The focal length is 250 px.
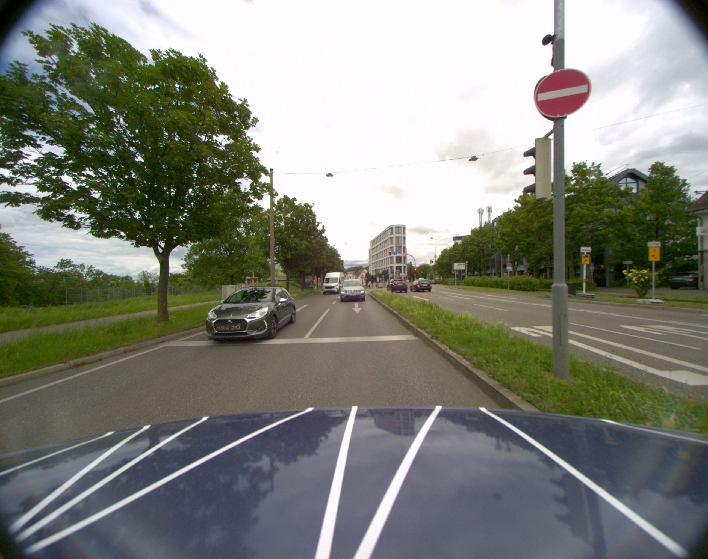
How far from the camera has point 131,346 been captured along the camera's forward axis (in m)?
6.28

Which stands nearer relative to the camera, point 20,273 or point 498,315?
point 498,315

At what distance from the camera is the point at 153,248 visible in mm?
8230

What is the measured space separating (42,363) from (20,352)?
1.55 meters

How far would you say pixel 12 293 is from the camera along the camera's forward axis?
102 feet

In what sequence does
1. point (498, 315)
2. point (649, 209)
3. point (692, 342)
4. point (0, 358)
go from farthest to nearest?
1. point (649, 209)
2. point (498, 315)
3. point (692, 342)
4. point (0, 358)

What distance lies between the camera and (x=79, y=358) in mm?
5160

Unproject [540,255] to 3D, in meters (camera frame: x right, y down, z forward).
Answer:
(24.46, -3.57, 32.77)

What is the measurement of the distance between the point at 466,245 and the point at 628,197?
132ft

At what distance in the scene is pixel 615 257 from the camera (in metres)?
28.0

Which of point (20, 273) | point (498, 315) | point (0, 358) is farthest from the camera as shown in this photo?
point (20, 273)

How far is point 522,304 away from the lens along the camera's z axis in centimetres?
1490

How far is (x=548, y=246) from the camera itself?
108 feet

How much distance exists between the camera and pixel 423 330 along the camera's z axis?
23.0 feet

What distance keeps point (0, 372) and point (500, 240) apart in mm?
54244

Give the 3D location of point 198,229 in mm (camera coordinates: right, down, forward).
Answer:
(-5348, -1816, 8488)

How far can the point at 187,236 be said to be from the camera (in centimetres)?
834

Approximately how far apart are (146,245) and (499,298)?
2124 cm

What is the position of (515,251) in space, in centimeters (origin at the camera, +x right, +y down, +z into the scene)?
(2494, -483, 3865)

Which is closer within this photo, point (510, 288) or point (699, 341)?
point (699, 341)

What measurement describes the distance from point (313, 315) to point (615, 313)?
13.3 metres

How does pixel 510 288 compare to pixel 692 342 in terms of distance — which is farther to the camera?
pixel 510 288

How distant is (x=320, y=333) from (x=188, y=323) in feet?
17.0
